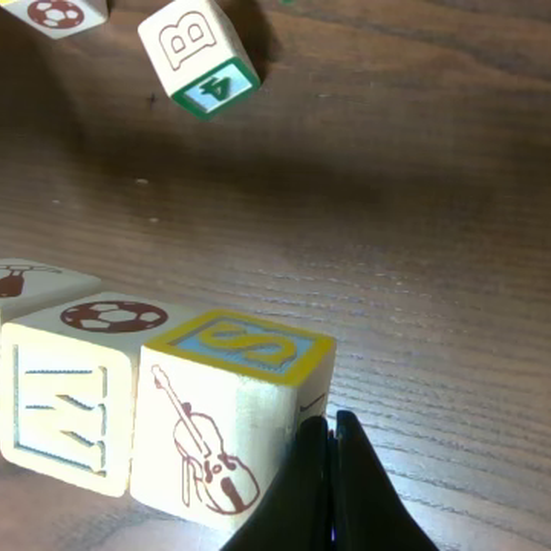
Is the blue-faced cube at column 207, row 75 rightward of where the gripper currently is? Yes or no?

no

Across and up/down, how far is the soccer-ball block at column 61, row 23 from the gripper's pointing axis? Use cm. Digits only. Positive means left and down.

(11.0, -8.1)

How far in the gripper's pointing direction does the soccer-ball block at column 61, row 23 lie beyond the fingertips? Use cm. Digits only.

16.2

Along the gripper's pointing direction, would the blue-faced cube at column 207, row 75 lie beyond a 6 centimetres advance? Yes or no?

yes

